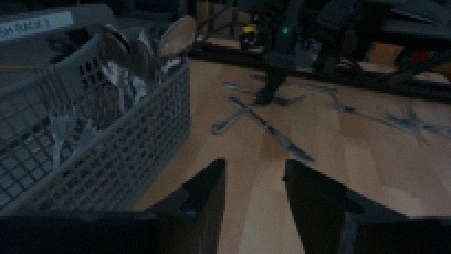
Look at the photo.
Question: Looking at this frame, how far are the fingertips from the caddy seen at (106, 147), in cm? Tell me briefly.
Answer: From the end effector fingertips to the caddy seen at (106, 147) it is 15.3 cm.

